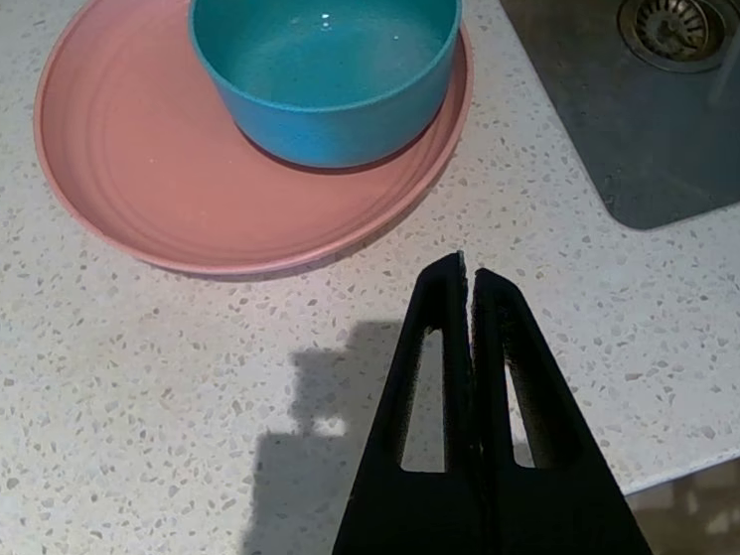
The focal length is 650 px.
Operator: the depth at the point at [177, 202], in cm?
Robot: 30.9cm
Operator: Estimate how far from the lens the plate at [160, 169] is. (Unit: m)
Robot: 0.317m
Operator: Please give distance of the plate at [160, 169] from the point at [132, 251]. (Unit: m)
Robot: 0.052m
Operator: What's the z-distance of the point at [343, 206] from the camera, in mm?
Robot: 299mm
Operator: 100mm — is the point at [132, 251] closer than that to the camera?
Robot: no
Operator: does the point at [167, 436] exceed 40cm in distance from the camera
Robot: no
